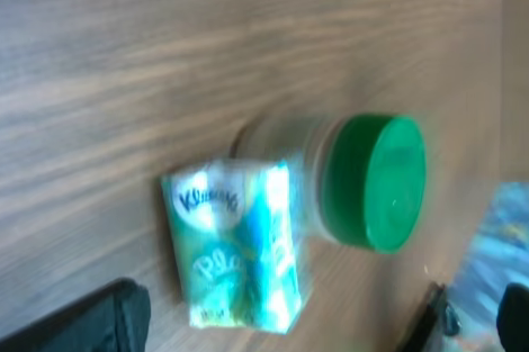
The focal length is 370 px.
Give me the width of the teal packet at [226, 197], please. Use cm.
5.3 cm

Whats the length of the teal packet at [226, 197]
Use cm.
7.6 cm

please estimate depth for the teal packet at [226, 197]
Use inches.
5.9 in

